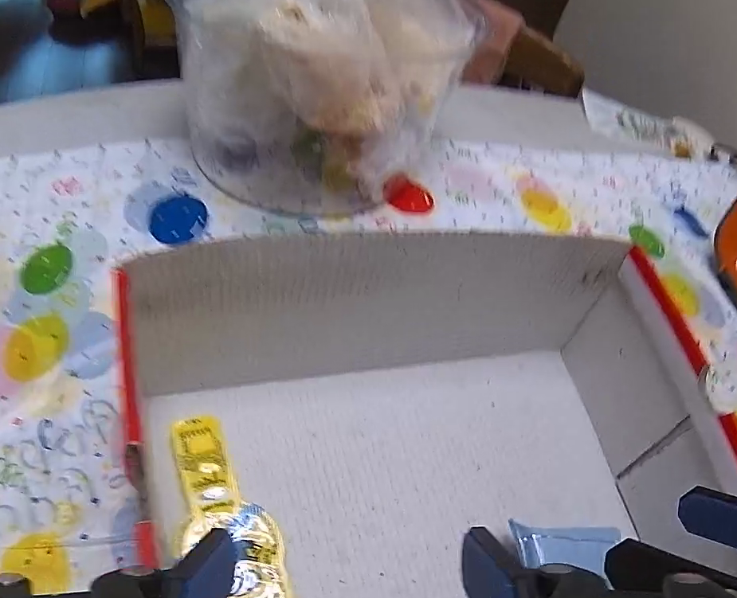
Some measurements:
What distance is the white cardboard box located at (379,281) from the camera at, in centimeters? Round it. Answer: I'd say 30 cm.
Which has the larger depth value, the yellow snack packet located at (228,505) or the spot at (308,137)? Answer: Looks like the spot at (308,137).
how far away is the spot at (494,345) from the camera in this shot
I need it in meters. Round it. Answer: That's 0.37 m.
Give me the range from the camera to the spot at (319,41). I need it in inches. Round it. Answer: 12 in from the camera.
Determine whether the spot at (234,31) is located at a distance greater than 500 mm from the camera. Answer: No
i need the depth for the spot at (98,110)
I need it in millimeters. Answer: Depth: 482 mm.
